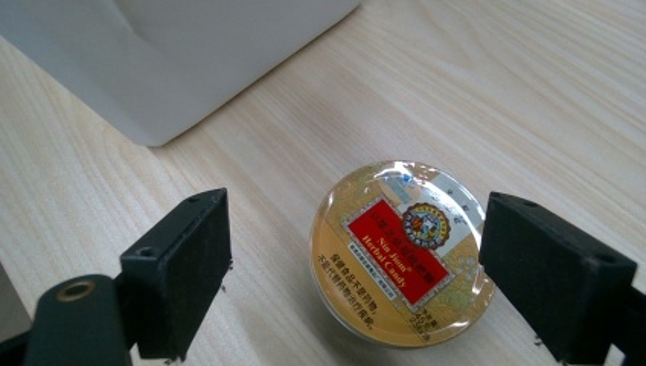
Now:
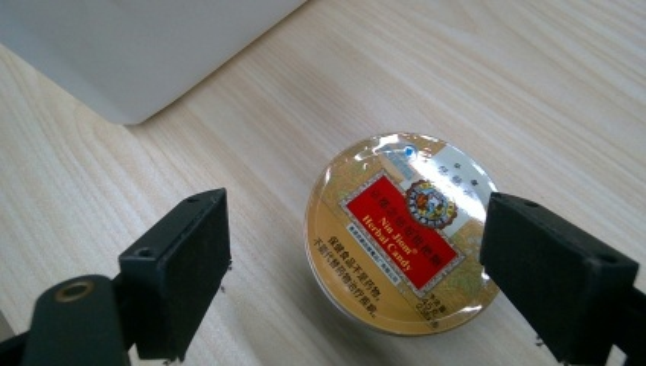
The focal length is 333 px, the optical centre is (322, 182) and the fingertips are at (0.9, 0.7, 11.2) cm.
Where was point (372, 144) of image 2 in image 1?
[373, 170]
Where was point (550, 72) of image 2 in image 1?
[540, 106]
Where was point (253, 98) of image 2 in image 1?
[265, 124]
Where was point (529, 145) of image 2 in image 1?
[519, 173]
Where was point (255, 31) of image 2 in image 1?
[268, 63]
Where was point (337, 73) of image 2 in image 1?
[343, 104]
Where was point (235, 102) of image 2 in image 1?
[248, 128]
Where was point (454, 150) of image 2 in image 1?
[447, 177]
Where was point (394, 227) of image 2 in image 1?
[390, 247]
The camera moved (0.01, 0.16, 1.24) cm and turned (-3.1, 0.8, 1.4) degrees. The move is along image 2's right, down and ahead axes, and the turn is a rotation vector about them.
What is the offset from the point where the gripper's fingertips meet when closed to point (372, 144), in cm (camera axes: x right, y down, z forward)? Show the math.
In image 1: (373, 170)
Lens distortion: small
With the camera's turn undone = (373, 170) rotated by (3.1, -0.8, -1.4) degrees = (368, 151)
Parallax in y = 151 - 144 = 7 px, too small to triangulate
Depth by eye ≈ 11.8 cm
Right of the camera = (x - centre x) · depth / focal length = (372 - 322) · 11.8 / 333 = 1.8 cm
Down from the camera = (y - centre y) · depth / focal length = (144 - 182) · 11.8 / 333 = -1.3 cm
From the fingertips = (right, down, depth) - fingertips = (1.8, -1.3, 11.8) - (0.9, 0.7, 11.2) = (0.9, -2.0, 0.6) cm
Would the fingertips close on that exact spot? maybe
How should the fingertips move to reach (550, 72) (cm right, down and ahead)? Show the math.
In image 1: (540, 106)
Lens distortion: small
With the camera's turn undone = (540, 106) rotated by (3.1, -0.8, -1.4) degrees = (534, 82)
Parallax in x = 534 - 550 = -16 px
Pixels from centre = 534 - 322 = 212 px
Depth = (focal length · move right - pixels from centre · move ahead) / parallax = (333 · 0.01 - 212 · 1.24) / (-16) = (3.33 - 262.88) / (-16) = -259.55 / (-16) = 16.2 cm
Right of the camera = (x - centre x) · depth / focal length = (550 - 322) · 16.2 / 333 = 11.1 cm
Down from the camera = (y - centre y) · depth / focal length = (72 - 182) · 16.2 / 333 = -5.4 cm
From the fingertips = (right, down, depth) - fingertips = (11.1, -5.4, 16.2) - (0.9, 0.7, 11.2) = (10.2, -6.1, 5.0) cm
Would the fingertips close on that exact spot? no
